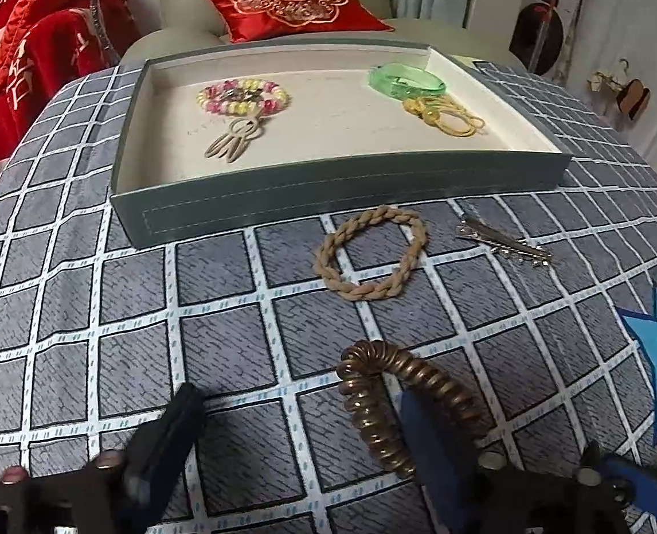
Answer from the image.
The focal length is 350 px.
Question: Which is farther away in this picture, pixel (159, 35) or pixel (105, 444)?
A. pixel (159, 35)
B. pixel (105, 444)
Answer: A

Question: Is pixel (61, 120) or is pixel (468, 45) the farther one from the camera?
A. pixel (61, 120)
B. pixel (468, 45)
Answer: B

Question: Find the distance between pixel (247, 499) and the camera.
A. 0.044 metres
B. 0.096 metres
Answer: B

